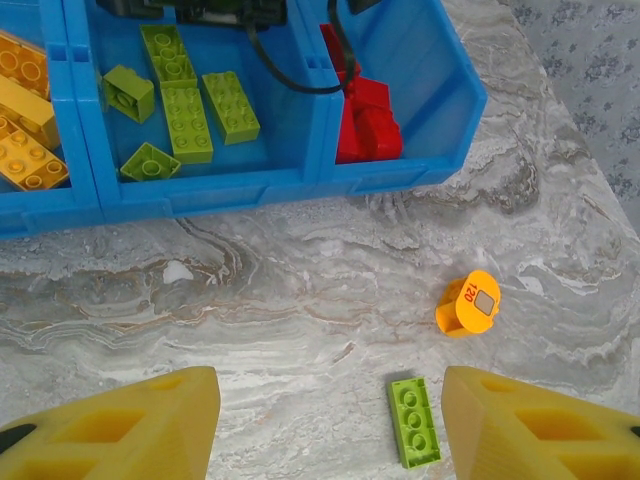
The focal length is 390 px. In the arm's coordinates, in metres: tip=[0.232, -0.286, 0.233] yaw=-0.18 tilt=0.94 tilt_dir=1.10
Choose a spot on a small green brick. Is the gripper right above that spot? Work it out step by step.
Small green brick: pixel (127, 92)
Going straight down, the gripper lands at: (217, 411)
Error right in the picture ≈ -0.101 m
Error up in the picture ≈ 0.225 m
Picture right, in the arm's axes = (cos(yaw), sin(yaw)) = (cos(-0.18), sin(-0.18)) = (0.984, -0.179)
Picture up, in the arm's axes = (-sin(yaw), cos(yaw)) = (0.179, 0.984)
Move = error right * picture right + error up * picture up = -0.101 * (0.984, -0.179) + 0.225 * (0.179, 0.984) = (-0.059, 0.239) m
Goal = tip + move = (0.232, -0.286) + (-0.059, 0.239) = (0.173, -0.047) m
Length of the move = sqrt((-0.059)^2 + 0.239^2) = 0.246 m
Lined up (within 0.02 m)? 0.246 >= 0.02, so no
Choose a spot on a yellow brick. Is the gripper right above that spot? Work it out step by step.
Yellow brick: pixel (23, 107)
Going straight down, the gripper lands at: (217, 411)
Error right in the picture ≈ -0.161 m
Error up in the picture ≈ 0.191 m
Picture right, in the arm's axes = (cos(yaw), sin(yaw)) = (cos(-0.18), sin(-0.18)) = (0.984, -0.179)
Picture up, in the arm's axes = (-sin(yaw), cos(yaw)) = (0.179, 0.984)
Move = error right * picture right + error up * picture up = -0.161 * (0.984, -0.179) + 0.191 * (0.179, 0.984) = (-0.124, 0.217) m
Goal = tip + move = (0.232, -0.286) + (-0.124, 0.217) = (0.108, -0.069) m
Length of the move = sqrt((-0.124)^2 + 0.217^2) = 0.250 m
Lined up (within 0.02 m)? 0.250 >= 0.02, so no
